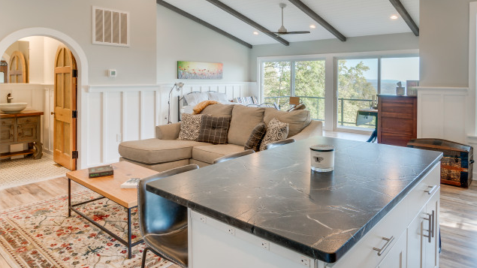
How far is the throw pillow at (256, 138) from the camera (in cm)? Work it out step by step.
Opposite edges: (261, 122), (251, 149)
True size ≈ 36.1 cm
Size in the image = sqrt((261 - 251)^2 + (149 - 122)^2) = 29 px
Focal length ≈ 340 px
Depth = focal length * true size / size in the image = 340 * 36.1 / 29 = 423.2 cm
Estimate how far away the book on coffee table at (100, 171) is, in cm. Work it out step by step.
Opposite edges: (88, 173), (113, 169)
True size ≈ 23.6 cm
Size in the image = sqrt((113 - 88)^2 + (173 - 169)^2) = 25 px
Depth = focal length * true size / size in the image = 340 * 23.6 / 25 = 321.0 cm
